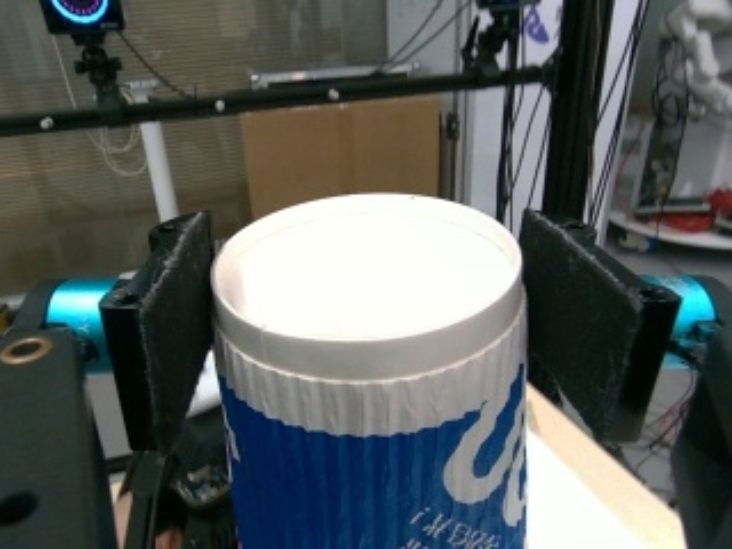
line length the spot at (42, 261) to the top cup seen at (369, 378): 2.82 m
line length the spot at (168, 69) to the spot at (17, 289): 1.35 m
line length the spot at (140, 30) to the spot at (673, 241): 2.80 m
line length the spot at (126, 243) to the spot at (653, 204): 2.74 m
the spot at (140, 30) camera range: 2.04 m
